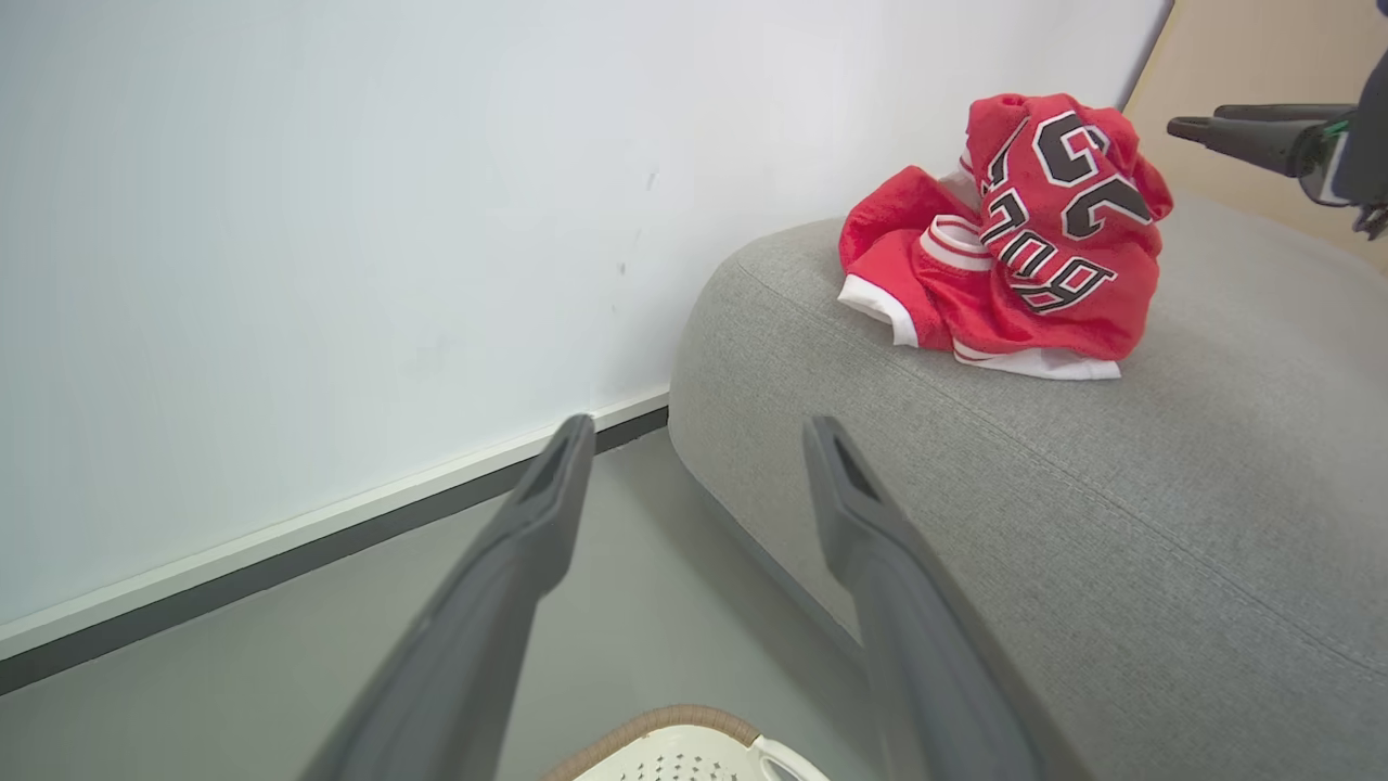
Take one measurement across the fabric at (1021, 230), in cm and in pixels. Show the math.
True size ≈ 19.5 cm
Edge pixels: (865, 200), (1156, 256)
Apparent size = √((1156 − 865)² + (256 − 200)²) = 296 px
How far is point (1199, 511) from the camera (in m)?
0.269
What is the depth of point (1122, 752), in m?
0.279
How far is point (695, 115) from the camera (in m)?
0.511
